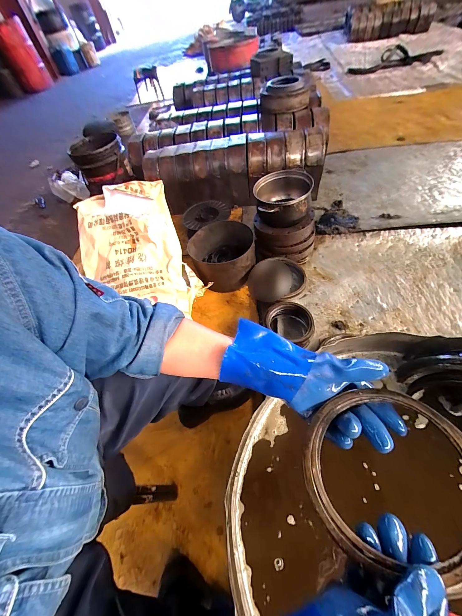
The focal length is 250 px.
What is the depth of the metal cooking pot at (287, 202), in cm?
94.5
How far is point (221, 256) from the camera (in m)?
0.935
